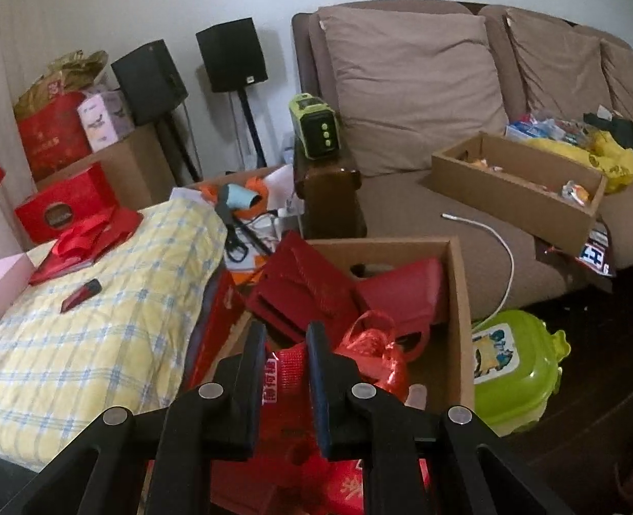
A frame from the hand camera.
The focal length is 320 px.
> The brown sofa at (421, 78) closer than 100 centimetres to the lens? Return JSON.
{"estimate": true}
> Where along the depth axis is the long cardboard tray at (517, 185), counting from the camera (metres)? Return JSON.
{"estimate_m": 0.473}
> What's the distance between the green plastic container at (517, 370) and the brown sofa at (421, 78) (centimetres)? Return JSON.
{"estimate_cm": 71.5}
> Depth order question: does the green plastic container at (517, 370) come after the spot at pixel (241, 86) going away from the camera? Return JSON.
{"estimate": false}
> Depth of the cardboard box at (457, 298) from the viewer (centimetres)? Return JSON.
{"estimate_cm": 30.0}
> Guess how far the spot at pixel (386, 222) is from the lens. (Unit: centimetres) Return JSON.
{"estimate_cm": 60.6}
